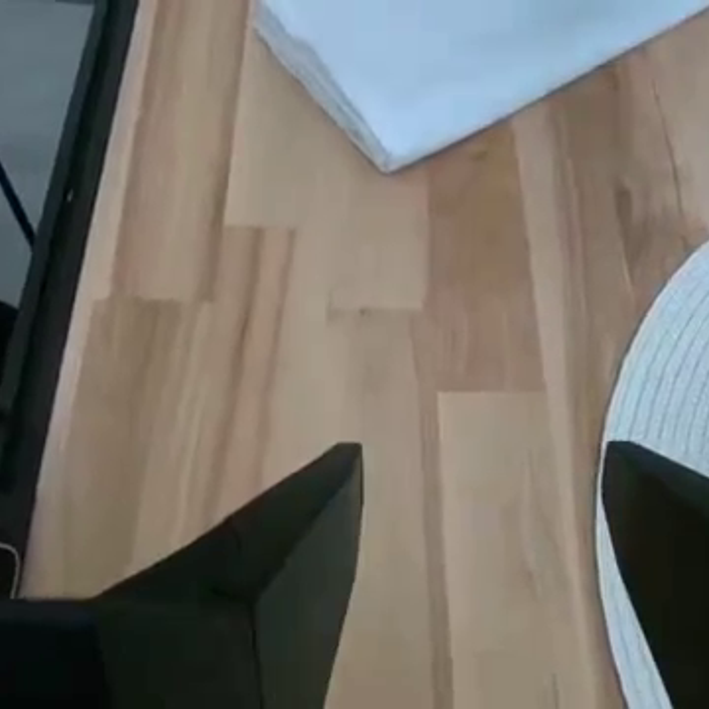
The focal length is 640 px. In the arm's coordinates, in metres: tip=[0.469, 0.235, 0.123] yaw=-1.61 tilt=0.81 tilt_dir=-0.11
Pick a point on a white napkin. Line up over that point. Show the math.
White napkin: pixel (420, 69)
Where the gripper would land: (426, 567)
Offset right in the picture: about -0.002 m
Offset up in the picture: about 0.231 m
Picture right, in the arm's axes = (cos(yaw), sin(yaw)) = (cos(-1.61), sin(-1.61)) = (-0.039, -0.999)
Picture up, in the arm's axes = (-sin(yaw), cos(yaw)) = (0.999, -0.039)
Move = offset right * picture right + offset up * picture up = -0.002 * (-0.039, -0.999) + 0.231 * (0.999, -0.039) = (0.231, -0.007) m
Target = tip + move = (0.469, 0.235) + (0.231, -0.007) = (0.700, 0.228) m
Distance to move = sqrt(0.231^2 + (-0.007)^2) = 0.231 m
Already lined up (within 0.02 m)? 0.231 >= 0.02, so no
